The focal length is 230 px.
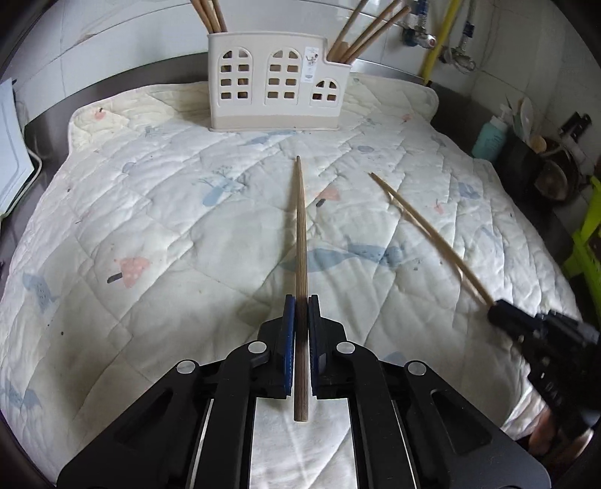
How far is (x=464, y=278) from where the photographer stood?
162 millimetres

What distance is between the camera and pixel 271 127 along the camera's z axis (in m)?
0.291

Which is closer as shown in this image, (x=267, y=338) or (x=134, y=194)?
(x=267, y=338)

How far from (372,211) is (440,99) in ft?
1.542

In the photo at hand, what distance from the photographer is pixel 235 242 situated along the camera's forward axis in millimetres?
160

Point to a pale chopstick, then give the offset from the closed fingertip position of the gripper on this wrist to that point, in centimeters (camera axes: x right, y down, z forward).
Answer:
(434,234), offset (12.1, -4.2, 5.8)

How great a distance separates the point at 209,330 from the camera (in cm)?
11.8

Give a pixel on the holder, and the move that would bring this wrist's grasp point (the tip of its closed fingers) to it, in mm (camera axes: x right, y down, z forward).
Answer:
(278, 81), offset (-31, -240, 111)

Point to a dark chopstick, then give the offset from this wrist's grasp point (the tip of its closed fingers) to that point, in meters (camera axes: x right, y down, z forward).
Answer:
[301,233], offset (-0.001, -0.041, 0.035)

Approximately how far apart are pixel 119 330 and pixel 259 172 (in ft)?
0.610

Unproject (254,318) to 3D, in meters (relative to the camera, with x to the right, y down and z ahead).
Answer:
(-0.028, 0.044, 0.127)

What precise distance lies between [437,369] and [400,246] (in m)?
0.100

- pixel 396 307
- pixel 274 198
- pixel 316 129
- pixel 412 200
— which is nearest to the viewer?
pixel 396 307

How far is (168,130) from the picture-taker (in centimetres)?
27.7

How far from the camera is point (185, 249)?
0.151 m

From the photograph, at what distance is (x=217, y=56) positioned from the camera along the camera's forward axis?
19.9cm

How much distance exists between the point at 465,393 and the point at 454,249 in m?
0.130

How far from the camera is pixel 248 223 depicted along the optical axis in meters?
0.173

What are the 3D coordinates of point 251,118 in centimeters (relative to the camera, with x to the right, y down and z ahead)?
(-7.0, -16.7, 27.5)

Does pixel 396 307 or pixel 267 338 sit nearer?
pixel 267 338
